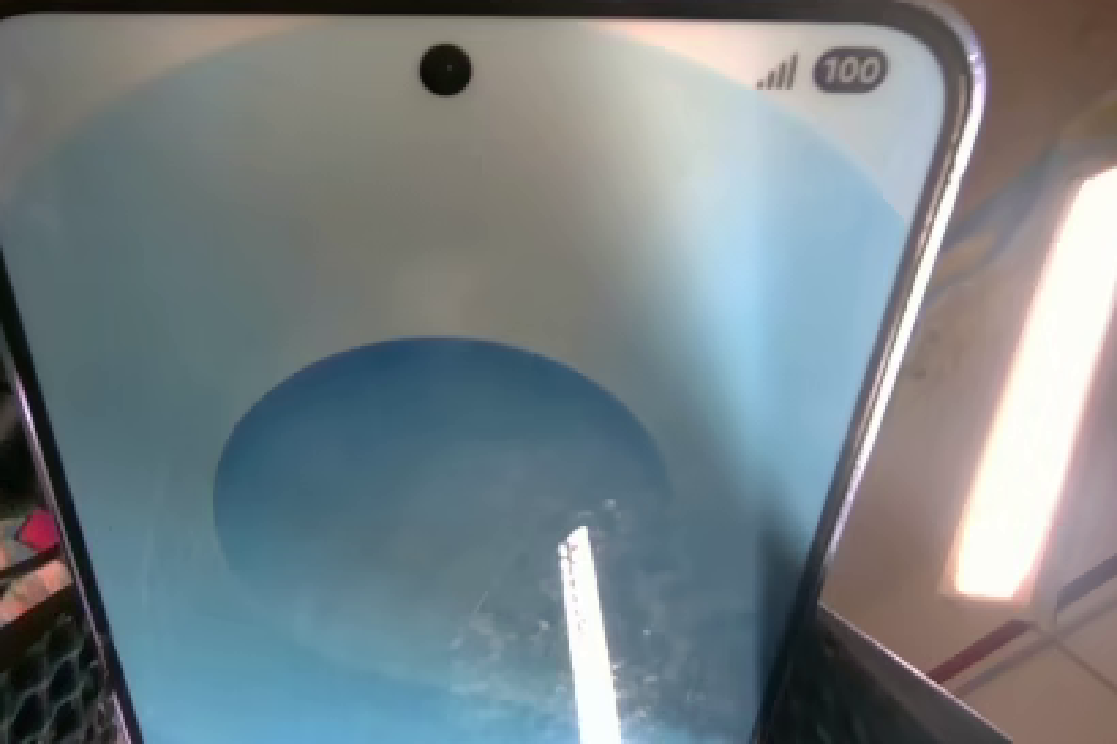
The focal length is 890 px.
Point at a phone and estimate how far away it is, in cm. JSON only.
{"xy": [456, 249], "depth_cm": 6.7}
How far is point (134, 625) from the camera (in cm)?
8.7
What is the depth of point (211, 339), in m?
0.072
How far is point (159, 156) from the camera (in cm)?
6.5
